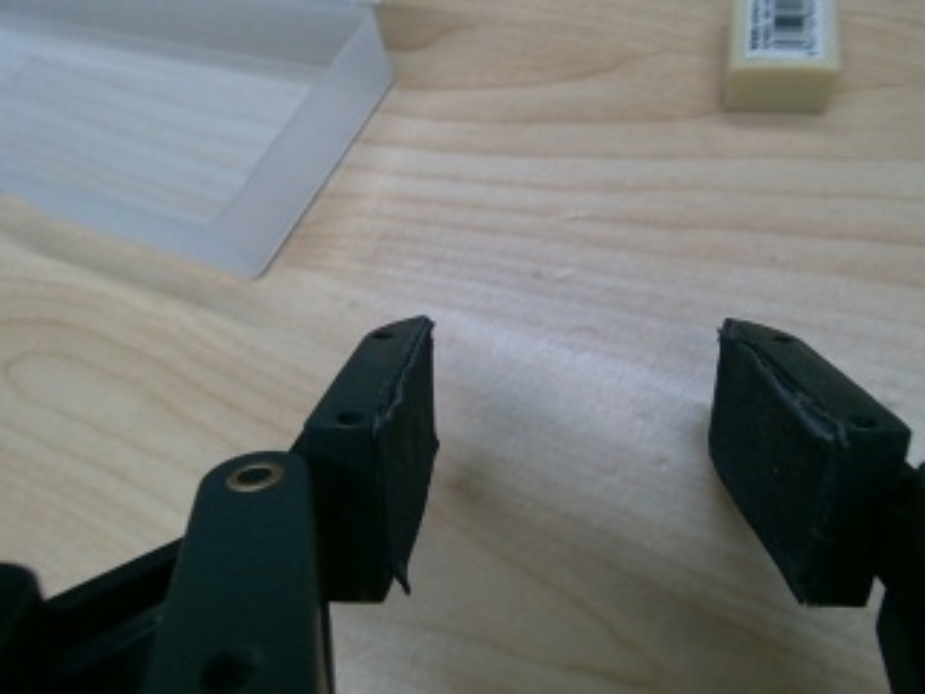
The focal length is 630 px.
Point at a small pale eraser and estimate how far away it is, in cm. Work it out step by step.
Location: (784, 59)
Edges: (729, 56), (839, 56)
Size in pixels = 839 - 729 = 110 px
Physical size ≈ 2.2 cm
Distance from the camera = focal length * physical size / size in pixels = 630 * 2.2 / 110 = 12.6 cm
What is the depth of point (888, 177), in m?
0.130
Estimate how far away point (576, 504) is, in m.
0.109
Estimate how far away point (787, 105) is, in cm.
13.9
